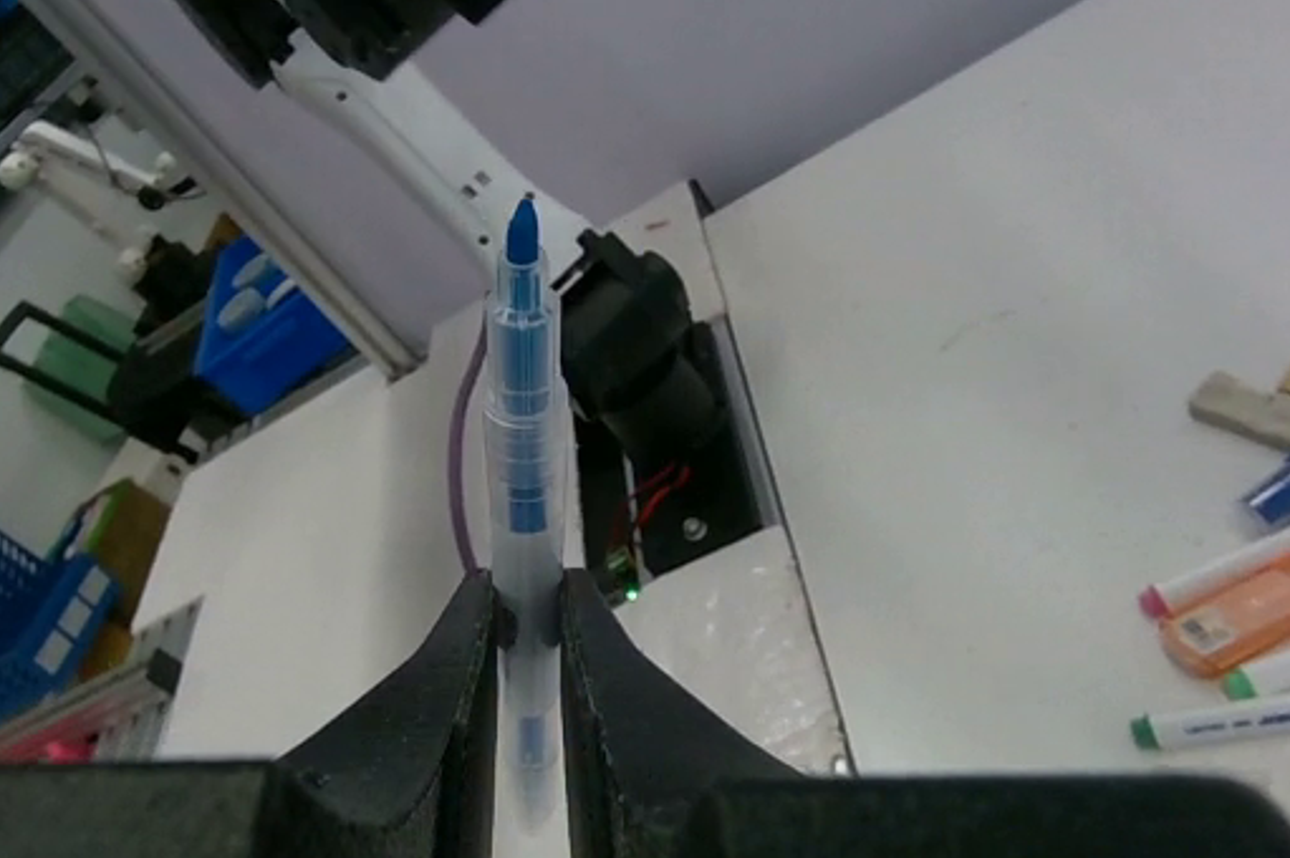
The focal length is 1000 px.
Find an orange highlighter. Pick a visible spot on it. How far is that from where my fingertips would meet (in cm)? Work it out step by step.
Where the fingertips would meet: pixel (533, 556), depth ≈ 14.9 cm
Orange highlighter: pixel (1266, 609), depth ≈ 36.2 cm
Forward = object depth − fingertip depth = 36.2 − 14.9 = 21.3 cm
Right of the fingertips ≈ 26.8 cm
Down from the fingertips ≈ 4.6 cm
Straight-line distance = √(forward² + right² + down²) = √(21.3² + 26.8² + 4.6²) = 34.5 cm
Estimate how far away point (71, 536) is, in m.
2.56
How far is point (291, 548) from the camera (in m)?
0.82
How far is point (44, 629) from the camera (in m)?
2.21
